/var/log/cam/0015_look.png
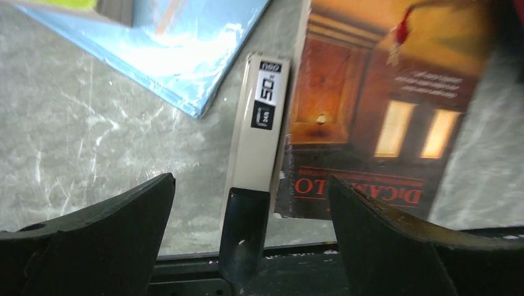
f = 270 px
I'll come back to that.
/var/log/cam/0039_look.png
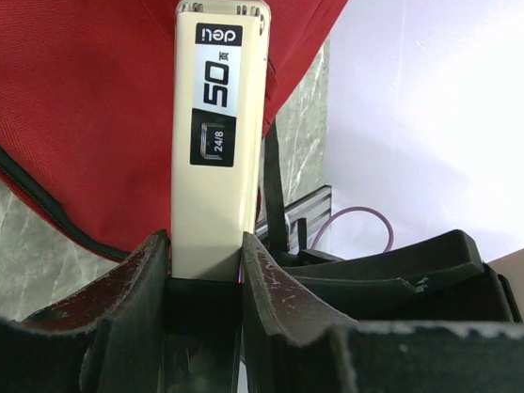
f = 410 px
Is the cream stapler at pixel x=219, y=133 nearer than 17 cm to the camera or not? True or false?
True.
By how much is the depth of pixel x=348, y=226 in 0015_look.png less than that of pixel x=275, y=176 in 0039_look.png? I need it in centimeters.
43.5 cm.
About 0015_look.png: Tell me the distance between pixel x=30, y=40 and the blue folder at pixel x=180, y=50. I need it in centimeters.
10.6 cm.
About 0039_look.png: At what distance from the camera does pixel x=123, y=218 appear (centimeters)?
23.8 cm.
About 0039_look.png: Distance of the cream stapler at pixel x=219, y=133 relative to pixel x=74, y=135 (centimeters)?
11.8 cm.
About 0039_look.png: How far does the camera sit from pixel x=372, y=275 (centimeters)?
20.0 cm.
